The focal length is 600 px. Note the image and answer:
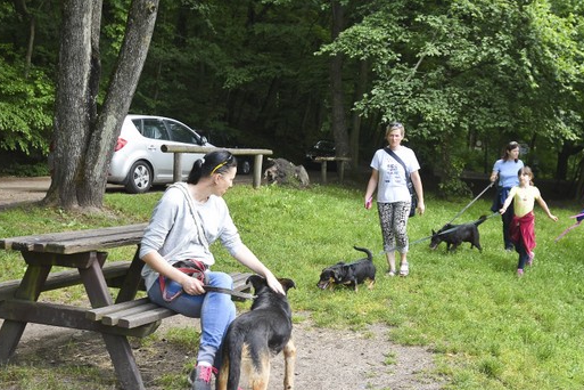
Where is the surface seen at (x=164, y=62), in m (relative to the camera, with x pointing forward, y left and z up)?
(21.82, 4.38, 4.58)

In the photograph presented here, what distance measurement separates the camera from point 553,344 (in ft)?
17.5

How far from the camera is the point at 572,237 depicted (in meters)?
11.7

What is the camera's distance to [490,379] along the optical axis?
4.52 meters

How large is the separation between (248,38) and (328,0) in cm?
667

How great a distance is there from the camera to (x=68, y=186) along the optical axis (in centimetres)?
959

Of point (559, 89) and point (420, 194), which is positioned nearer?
point (420, 194)

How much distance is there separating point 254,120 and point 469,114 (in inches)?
601

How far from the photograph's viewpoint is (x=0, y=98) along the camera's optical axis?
15675 mm

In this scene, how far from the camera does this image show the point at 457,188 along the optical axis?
1704 cm

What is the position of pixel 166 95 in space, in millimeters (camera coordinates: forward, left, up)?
(22730, 4496, 3594)

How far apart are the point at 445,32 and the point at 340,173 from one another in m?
5.14

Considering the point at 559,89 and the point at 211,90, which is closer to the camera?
the point at 559,89

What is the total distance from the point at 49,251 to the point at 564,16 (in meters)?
16.4

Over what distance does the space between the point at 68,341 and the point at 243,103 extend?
2364 centimetres

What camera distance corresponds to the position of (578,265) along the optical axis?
29.9 ft

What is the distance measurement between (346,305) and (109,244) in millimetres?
2837

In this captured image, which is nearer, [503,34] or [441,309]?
[441,309]

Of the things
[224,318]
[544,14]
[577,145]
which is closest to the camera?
[224,318]

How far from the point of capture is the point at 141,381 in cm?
413

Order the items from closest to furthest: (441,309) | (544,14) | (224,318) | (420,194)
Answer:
1. (224,318)
2. (441,309)
3. (420,194)
4. (544,14)

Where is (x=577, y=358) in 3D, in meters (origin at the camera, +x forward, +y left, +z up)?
(5.08, -2.55, -1.46)

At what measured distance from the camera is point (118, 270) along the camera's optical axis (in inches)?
210
